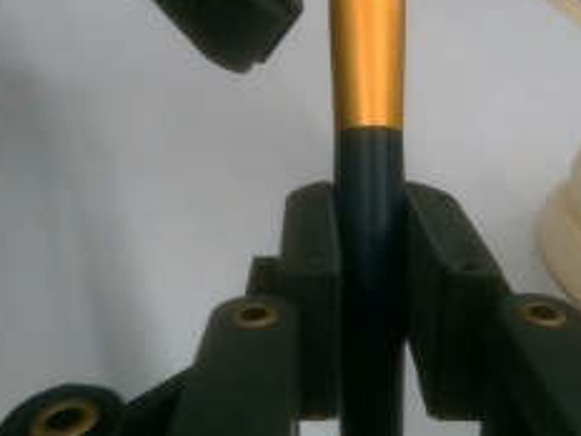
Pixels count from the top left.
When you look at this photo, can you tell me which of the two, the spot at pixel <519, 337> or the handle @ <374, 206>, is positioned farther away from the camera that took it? The handle @ <374, 206> is deeper.
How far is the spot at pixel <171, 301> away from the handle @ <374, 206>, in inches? It comes to 6.3 in.
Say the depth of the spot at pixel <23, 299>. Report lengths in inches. It's about 8.7 in away.
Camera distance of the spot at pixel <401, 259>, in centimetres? I'd say 9.0 cm.
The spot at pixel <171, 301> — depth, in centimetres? That's 22.9 cm.
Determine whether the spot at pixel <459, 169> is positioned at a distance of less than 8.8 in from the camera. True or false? False
